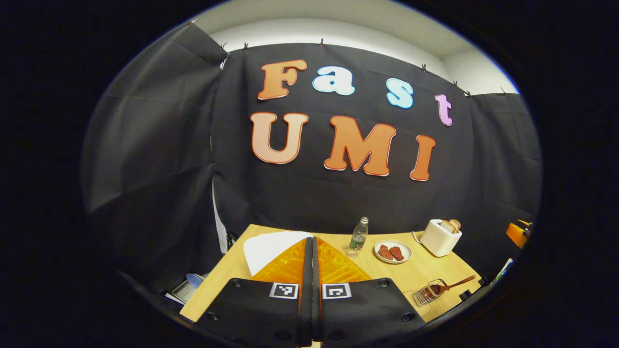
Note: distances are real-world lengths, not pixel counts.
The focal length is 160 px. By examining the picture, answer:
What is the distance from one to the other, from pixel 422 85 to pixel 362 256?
3.975 ft

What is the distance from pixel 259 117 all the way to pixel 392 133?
0.729 m

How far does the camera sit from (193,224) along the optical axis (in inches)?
26.31

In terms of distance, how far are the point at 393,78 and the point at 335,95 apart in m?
0.413

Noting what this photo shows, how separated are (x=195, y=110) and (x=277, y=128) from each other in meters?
0.505

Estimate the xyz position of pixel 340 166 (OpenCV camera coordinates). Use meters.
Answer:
(0.154, -0.053, 0.774)

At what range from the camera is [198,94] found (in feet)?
1.922

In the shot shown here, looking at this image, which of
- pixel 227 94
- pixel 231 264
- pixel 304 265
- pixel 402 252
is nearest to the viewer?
pixel 304 265

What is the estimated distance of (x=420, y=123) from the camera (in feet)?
2.284

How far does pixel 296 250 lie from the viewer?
120 millimetres

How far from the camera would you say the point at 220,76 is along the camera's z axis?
70.9 cm

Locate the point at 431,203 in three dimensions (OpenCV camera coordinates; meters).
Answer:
(0.799, 0.210, 0.775)

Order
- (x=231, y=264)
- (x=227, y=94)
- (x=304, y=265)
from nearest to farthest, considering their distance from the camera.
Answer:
(x=304, y=265) < (x=231, y=264) < (x=227, y=94)

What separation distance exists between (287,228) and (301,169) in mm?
416

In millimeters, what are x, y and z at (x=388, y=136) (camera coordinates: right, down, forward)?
(410, -236, 715)

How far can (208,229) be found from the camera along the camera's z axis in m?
0.818

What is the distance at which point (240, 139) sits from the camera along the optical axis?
0.848 meters

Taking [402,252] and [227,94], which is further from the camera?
[227,94]

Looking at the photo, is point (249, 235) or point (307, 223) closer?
point (249, 235)

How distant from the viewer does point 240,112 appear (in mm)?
818

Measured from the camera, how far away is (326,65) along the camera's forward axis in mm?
685

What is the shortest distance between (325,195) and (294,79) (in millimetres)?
770
